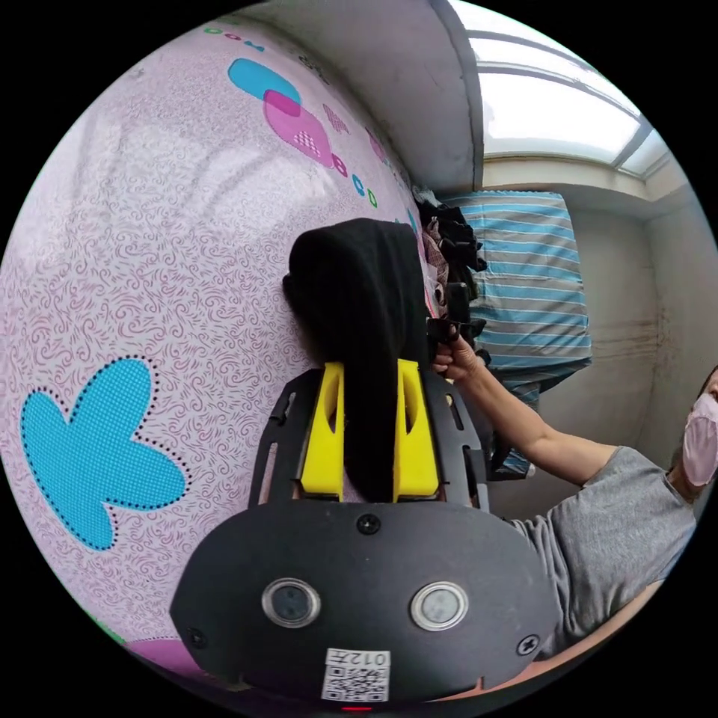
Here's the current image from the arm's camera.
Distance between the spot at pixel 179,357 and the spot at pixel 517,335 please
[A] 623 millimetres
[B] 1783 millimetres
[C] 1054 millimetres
B
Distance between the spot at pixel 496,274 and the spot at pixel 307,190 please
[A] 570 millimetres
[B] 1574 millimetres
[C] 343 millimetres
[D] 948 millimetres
B
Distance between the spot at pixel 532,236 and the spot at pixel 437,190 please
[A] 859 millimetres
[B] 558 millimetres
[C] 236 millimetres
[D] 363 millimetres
A
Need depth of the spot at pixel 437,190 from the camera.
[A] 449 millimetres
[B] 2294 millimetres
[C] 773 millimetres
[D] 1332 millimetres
D
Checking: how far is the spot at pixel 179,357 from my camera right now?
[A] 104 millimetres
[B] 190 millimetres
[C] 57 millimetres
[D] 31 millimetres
A
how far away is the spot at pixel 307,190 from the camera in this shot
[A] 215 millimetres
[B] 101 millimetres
A
